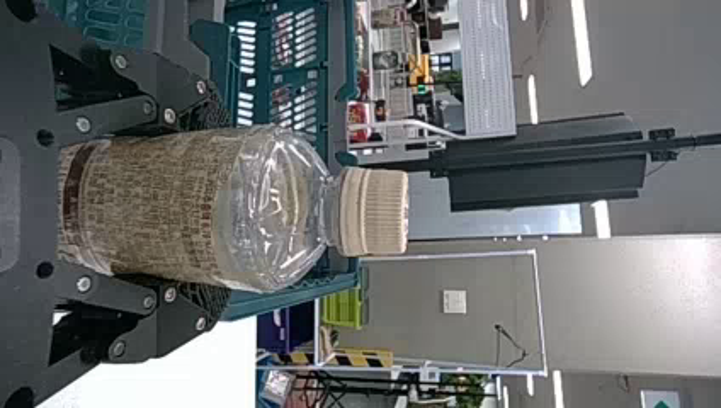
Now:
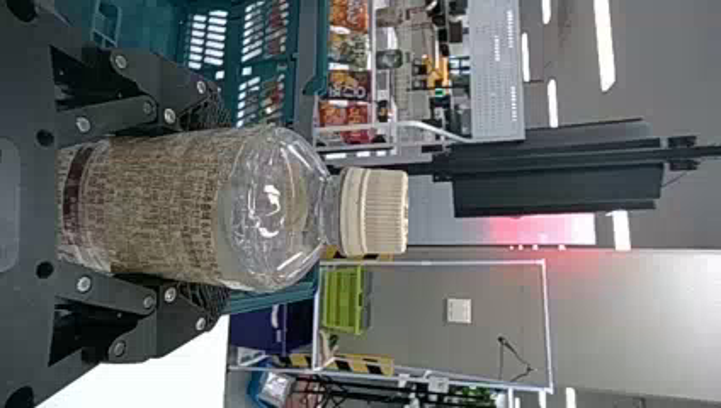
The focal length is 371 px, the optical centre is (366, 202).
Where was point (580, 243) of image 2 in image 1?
[563, 233]
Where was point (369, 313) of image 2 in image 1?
[368, 308]
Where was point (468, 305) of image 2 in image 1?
[463, 296]
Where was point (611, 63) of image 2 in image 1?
[588, 59]
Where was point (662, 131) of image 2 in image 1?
[638, 124]
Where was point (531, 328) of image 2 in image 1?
[524, 316]
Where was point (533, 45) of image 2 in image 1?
[513, 41]
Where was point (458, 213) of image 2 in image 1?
[453, 207]
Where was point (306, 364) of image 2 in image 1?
[307, 361]
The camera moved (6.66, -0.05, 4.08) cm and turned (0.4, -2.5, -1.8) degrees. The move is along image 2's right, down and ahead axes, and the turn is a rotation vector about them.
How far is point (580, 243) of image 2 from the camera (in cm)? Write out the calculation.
In image 1: (563, 233)
Lens distortion: small
Without the rotation = (563, 233) rotated by (-0.4, 2.5, 1.8) degrees = (583, 243)
Shift in x = 583 - 580 = 3 px, too small to triangulate
Depth ≈ 194.4 cm
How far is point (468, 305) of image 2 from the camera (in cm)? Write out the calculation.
In image 1: (463, 296)
Lens distortion: small
Without the rotation = (463, 296) rotated by (-0.4, 2.5, 1.8) degrees = (478, 303)
Shift in x = 478 - 468 = 10 px
Pixels from centre = 478 - 366 = 112 px
Depth = (focal length · move right - pixels from centre · move ahead) / shift = (371 · 6.66 - 112 · 4.08) / 10 = (2470.86 - 456.96) / 10 = 2013.9 / 10 = 201.4 cm
